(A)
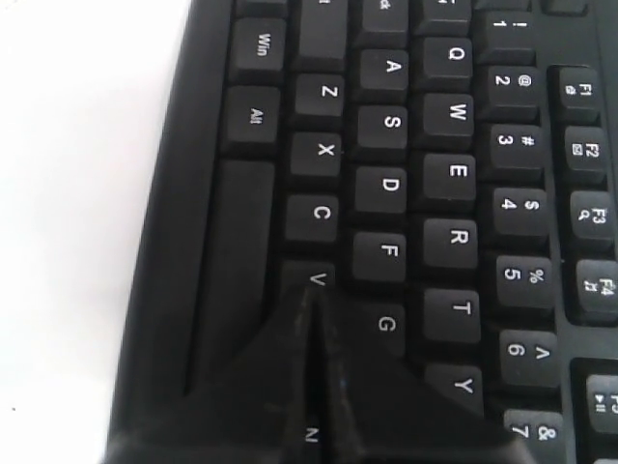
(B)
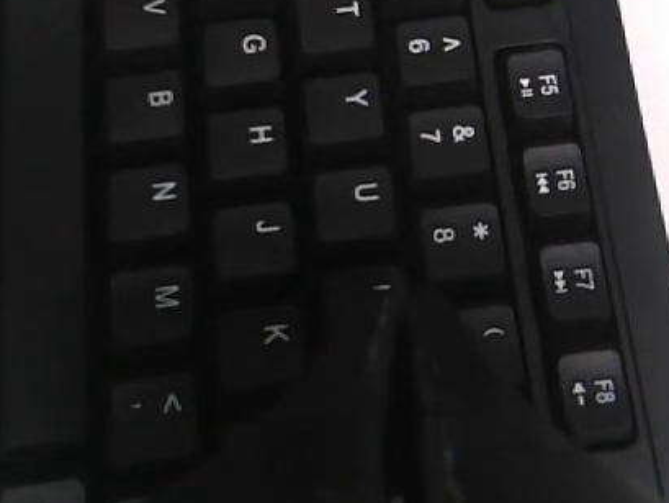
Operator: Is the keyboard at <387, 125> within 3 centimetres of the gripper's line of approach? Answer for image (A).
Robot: No
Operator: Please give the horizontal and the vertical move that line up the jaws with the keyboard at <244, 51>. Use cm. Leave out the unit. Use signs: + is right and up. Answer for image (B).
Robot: (-3.0, 3.9)
